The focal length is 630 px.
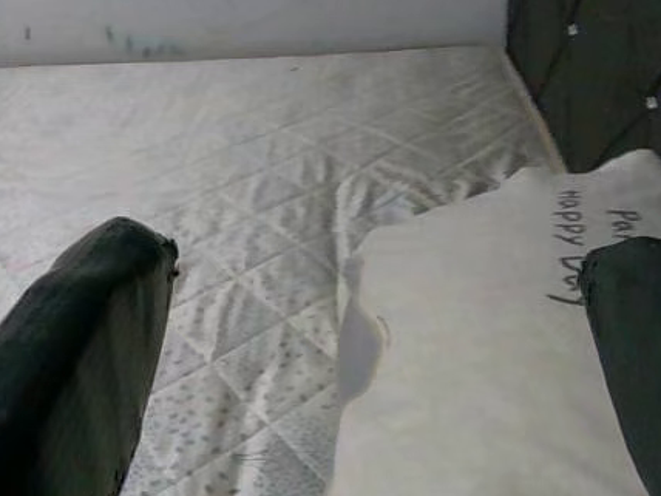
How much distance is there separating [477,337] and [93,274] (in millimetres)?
344

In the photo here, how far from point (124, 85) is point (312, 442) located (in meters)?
0.907

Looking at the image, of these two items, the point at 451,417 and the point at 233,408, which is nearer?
the point at 451,417

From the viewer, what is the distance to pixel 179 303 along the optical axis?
69.0 cm

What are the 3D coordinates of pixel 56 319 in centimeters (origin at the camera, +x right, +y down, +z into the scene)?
(-3.0, 0.8, 6.9)

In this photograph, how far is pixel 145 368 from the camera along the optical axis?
0.298 feet

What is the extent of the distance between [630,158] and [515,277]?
216 mm

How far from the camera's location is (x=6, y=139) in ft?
3.437

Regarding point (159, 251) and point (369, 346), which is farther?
point (369, 346)

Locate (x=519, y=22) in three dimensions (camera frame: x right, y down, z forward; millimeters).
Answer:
(326, -389, 1073)

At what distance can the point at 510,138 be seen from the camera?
92.4cm

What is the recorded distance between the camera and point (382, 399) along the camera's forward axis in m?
0.412

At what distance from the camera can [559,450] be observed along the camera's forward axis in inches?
12.97

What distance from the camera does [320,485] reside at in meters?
0.510

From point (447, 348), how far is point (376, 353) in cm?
7.0

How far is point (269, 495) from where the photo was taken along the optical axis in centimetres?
50.6

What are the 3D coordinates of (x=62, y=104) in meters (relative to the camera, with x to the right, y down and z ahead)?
(-0.496, -0.266, 1.153)

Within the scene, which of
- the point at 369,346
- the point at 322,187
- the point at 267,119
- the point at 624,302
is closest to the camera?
the point at 624,302

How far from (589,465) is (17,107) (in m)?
1.163

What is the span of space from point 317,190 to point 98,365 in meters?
0.790

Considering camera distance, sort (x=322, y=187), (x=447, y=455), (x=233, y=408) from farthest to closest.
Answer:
(x=322, y=187), (x=233, y=408), (x=447, y=455)

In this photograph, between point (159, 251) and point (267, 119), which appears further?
point (267, 119)

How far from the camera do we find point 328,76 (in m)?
1.165
